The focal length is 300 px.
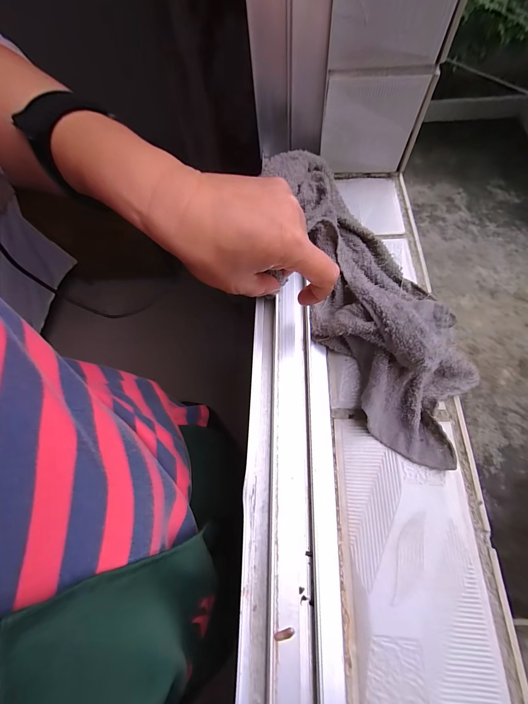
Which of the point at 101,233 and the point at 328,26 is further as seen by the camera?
the point at 101,233

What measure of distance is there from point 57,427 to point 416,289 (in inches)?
12.60

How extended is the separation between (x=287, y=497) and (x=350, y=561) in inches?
2.64

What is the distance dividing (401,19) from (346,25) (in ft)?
0.15

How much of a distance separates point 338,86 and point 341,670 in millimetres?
492

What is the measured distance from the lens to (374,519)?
233 mm

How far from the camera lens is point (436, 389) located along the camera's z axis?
0.27m

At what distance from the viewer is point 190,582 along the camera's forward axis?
0.719 feet

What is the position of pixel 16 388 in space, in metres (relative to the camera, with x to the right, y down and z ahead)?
(-0.123, 0.018, 0.148)

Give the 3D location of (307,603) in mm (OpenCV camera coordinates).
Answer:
(30, 172, 205)

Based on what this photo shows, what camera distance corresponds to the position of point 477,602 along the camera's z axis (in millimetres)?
209

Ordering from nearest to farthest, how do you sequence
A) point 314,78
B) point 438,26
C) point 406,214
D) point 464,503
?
point 464,503
point 438,26
point 314,78
point 406,214

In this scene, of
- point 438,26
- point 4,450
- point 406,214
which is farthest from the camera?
point 406,214

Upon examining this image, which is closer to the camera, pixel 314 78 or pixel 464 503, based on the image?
pixel 464 503

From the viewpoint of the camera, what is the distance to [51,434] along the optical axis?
15.1 centimetres

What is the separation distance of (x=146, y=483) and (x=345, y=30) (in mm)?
398

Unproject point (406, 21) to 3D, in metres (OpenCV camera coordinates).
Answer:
(0.122, -0.281, 0.254)

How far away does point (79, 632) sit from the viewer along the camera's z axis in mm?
141

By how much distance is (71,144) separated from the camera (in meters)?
0.18

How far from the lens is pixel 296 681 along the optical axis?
186 mm

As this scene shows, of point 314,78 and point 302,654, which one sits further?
point 314,78

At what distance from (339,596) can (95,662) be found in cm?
15.4

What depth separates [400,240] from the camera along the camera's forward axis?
34.4 centimetres
